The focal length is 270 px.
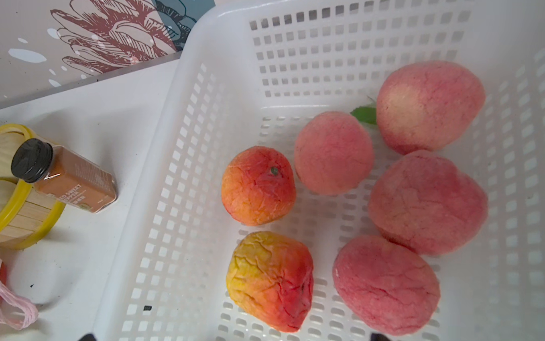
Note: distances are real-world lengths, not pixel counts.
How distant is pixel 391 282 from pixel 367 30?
18.6 cm

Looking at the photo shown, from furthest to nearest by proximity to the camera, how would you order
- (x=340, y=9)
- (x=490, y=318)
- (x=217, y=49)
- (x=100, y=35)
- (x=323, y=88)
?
1. (x=100, y=35)
2. (x=323, y=88)
3. (x=217, y=49)
4. (x=340, y=9)
5. (x=490, y=318)

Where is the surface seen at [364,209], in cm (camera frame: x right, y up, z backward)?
(8.0, -3.4, -25.7)

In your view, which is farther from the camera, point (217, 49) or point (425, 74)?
point (217, 49)

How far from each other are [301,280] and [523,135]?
0.163 m

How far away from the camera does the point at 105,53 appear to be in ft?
1.458

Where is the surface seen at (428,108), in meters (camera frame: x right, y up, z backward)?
(0.107, 0.040, -0.215)

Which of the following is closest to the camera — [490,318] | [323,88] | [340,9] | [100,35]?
[490,318]

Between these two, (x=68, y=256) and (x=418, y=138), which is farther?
(x=68, y=256)

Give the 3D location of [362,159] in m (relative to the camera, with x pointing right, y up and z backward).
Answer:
(0.068, 0.007, -0.225)

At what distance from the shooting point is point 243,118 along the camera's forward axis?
0.301m

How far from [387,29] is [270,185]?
5.92 inches

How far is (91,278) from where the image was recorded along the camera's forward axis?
11.51 inches

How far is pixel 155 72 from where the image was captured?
40.6 cm

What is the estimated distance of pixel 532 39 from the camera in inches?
8.11

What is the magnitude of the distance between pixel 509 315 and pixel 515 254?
1.31 inches

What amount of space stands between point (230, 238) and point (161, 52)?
0.339 meters

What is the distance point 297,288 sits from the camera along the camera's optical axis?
0.187 metres

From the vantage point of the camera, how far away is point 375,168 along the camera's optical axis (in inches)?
10.52

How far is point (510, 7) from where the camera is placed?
21.2 centimetres

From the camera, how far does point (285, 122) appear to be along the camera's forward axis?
1.004 feet

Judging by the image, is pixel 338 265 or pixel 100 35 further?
pixel 100 35

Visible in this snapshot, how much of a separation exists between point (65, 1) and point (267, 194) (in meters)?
0.422
